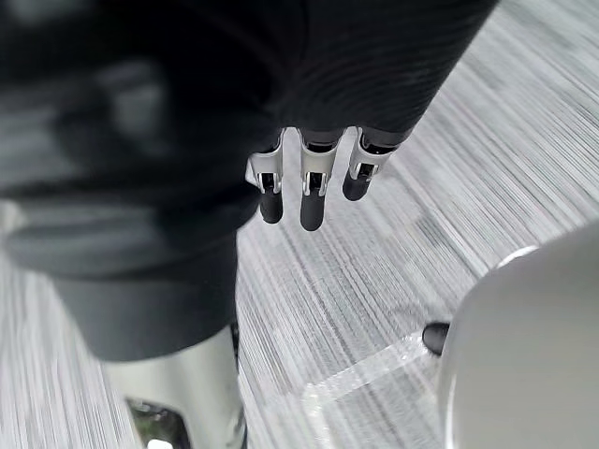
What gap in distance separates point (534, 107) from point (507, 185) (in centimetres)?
15.8

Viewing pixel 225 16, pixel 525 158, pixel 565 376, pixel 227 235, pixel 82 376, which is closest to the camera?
pixel 225 16

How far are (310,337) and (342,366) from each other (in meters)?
0.08

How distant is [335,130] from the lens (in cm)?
9.0

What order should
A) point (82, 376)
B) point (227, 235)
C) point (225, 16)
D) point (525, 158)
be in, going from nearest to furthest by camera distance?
1. point (225, 16)
2. point (227, 235)
3. point (525, 158)
4. point (82, 376)

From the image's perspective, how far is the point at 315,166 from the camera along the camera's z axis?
5.51 inches

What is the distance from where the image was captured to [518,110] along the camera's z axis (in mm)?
518

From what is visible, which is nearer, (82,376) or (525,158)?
(525,158)

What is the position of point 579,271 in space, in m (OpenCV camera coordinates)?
(0.159, 0.020, 0.153)

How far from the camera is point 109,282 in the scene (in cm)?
5.1

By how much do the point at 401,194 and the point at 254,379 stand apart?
0.50m

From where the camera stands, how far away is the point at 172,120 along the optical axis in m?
0.04

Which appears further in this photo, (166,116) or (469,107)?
(469,107)

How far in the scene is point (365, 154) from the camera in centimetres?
13.1

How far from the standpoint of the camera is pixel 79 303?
1.98 inches

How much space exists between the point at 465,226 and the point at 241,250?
0.48m

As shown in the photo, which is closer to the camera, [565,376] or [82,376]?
[565,376]

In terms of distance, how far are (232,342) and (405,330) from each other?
520mm

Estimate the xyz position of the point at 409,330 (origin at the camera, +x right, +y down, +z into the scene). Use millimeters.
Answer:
(214, 174, 511)

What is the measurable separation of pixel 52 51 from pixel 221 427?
0.244 feet

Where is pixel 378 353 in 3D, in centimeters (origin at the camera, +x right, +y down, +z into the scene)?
(16.1, 22.0, 52.3)

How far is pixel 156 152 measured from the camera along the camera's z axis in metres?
0.05

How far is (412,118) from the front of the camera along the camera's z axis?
0.264ft
